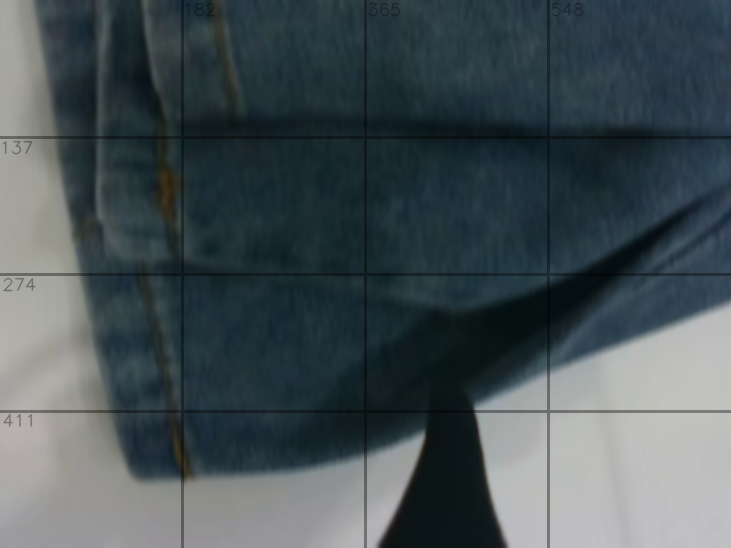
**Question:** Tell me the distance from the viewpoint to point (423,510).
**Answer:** Approximately 8.8 centimetres

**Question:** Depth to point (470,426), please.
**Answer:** Approximately 10.9 centimetres

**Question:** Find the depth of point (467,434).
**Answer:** Approximately 11.0 centimetres

